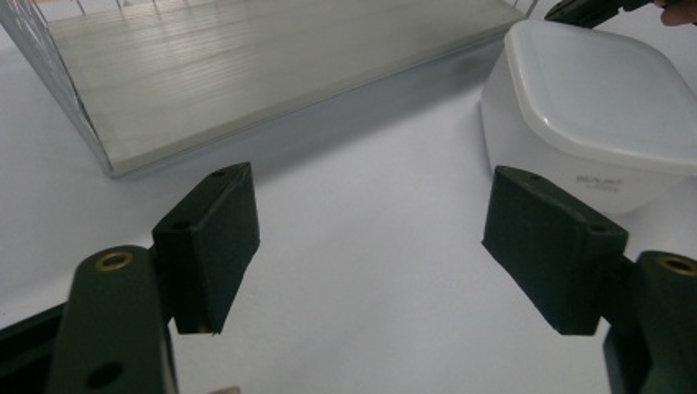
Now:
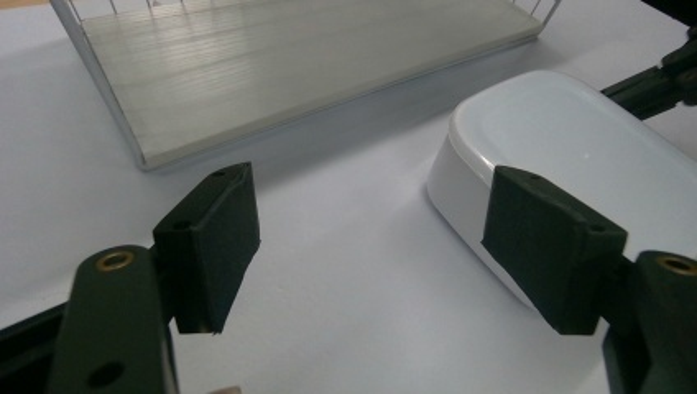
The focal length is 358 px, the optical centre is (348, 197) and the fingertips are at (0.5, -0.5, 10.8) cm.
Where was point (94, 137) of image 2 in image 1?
[60, 144]
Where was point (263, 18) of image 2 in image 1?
[240, 16]
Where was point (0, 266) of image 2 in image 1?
out of view
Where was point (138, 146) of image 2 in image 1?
[104, 153]
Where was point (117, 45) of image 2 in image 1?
[85, 47]
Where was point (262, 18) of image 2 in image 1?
[238, 16]
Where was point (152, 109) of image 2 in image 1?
[120, 113]
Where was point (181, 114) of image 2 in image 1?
[151, 117]
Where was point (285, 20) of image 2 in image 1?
[262, 17]
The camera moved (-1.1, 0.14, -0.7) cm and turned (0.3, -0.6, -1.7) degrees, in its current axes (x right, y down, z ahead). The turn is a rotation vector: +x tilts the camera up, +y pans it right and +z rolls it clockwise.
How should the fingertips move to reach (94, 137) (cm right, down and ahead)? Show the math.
In image 1: (60, 144)
Lens distortion: small
With the camera's turn undone = (60, 144) rotated by (-0.3, 0.6, 1.7) degrees = (68, 138)
Parallax in x = 68 - 94 = -26 px
Pixels from centre = 68 - 348 = -280 px
Depth = (focal length × move right - pixels from centre × move ahead) / parallax = (358 × (-1.1) - (-280) × (-0.7)) / (-26) = (-393.8 - 196) / (-26) = -589.8 / (-26) = 22.7 cm
Right of the camera ≈ -16.3 cm
Down from the camera ≈ -3.9 cm
Offset = (right, down, depth) - fingertips = (-16.3, -3.9, 22.7) - (0.5, -0.5, 10.8) = (-16.8, -3.4, 11.9) cm
Between the fingers? no
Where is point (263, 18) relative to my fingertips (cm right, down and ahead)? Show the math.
In image 1: (240, 16)
Lens distortion: small, but the point shifts too little to triangulate reliably
Depth ≈ 29.9 cm
Right of the camera = (x - centre x) × depth / focal length = (263 - 348) × 29.9 / 358 = -7.1 cm
Down from the camera = (y - centre y) × depth / focal length = (18 - 197) × 29.9 / 358 = -14.9 cm
Offset = (right, down, depth) - fingertips = (-7.1, -14.9, 29.9) - (0.5, -0.5, 10.8) = (-7.6, -14.4, 19.1) cm
Between the fingers? no
